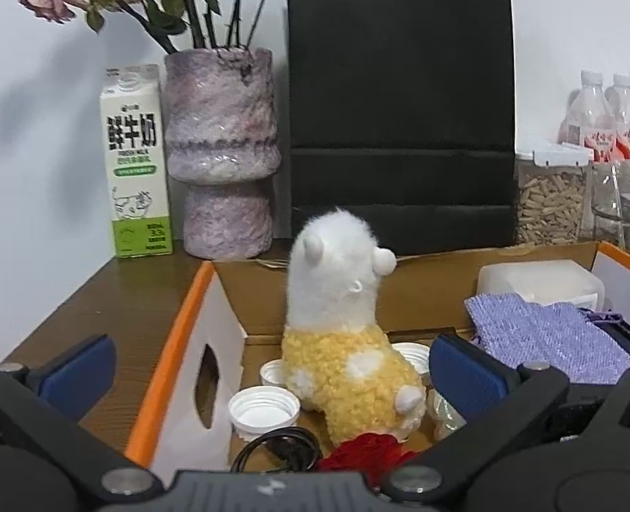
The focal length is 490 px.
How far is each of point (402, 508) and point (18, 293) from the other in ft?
2.76

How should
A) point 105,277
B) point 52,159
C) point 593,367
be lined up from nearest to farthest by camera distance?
point 593,367 → point 105,277 → point 52,159

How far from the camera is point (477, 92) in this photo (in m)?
0.50

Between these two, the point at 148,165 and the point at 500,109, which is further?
the point at 148,165

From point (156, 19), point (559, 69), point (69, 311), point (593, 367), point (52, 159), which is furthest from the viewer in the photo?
point (52, 159)

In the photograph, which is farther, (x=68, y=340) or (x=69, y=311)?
(x=69, y=311)

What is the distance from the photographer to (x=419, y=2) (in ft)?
1.56

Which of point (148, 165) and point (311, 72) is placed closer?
point (311, 72)

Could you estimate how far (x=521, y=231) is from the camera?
0.56 meters

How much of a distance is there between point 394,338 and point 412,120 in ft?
0.83

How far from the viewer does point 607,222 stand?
1.754ft

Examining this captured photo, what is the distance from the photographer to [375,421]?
23.6 centimetres

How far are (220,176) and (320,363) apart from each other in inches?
12.23

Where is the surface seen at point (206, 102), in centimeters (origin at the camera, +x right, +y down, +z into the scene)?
(-11.5, -16.3, 49.9)

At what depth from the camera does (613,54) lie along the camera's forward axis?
58.3cm

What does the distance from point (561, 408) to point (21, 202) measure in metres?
0.78

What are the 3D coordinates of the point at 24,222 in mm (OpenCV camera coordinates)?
(-457, -46, 682)

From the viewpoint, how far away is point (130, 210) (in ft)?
1.85

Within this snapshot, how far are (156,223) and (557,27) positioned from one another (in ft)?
1.98

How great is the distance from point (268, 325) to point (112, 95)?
34.3 cm

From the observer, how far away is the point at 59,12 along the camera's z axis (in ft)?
1.24

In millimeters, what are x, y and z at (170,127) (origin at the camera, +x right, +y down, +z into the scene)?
(-164, -146, 531)

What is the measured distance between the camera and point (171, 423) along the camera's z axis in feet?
0.65
